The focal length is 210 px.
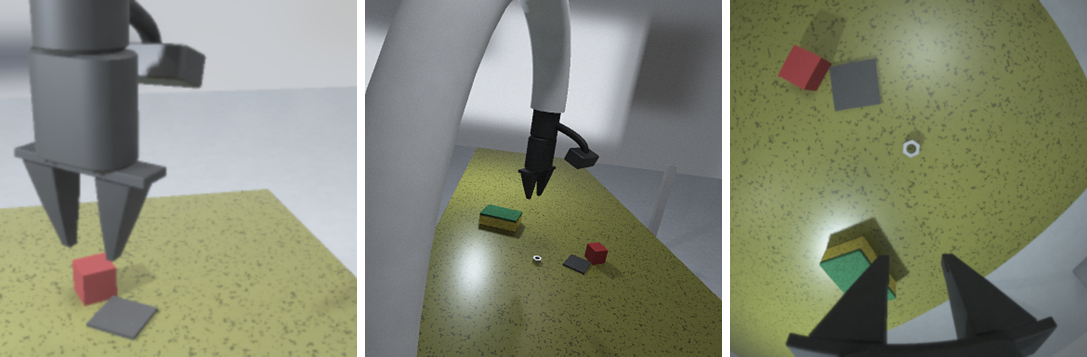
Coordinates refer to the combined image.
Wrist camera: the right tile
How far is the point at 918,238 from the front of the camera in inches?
10.31

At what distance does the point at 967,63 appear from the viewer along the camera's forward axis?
0.196m

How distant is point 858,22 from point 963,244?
0.291 metres

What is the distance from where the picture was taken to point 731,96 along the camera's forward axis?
0.188m

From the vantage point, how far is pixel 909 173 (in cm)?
23.3

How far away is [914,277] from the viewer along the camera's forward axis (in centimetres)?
28.6

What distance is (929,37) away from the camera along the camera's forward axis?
0.608 feet

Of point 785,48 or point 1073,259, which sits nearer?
point 785,48

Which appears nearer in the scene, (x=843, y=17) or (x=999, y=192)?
(x=843, y=17)

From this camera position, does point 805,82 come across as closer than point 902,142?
Yes

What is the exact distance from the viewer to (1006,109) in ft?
0.700

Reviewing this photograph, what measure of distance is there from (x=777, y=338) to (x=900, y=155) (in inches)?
21.72

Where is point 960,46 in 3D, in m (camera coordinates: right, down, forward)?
(0.054, -0.137, 0.189)

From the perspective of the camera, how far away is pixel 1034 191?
249 millimetres

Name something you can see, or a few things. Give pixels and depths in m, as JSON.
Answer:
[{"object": "sponge", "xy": [851, 264], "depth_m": 0.234}, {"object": "tile", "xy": [855, 84], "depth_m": 0.195}, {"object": "cube", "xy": [804, 68], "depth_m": 0.160}, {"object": "nut", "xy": [913, 152], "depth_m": 0.219}]

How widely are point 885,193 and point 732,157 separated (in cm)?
21.0

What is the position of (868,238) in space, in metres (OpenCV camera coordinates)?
(-0.050, 0.075, 0.259)

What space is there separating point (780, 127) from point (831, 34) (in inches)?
4.56
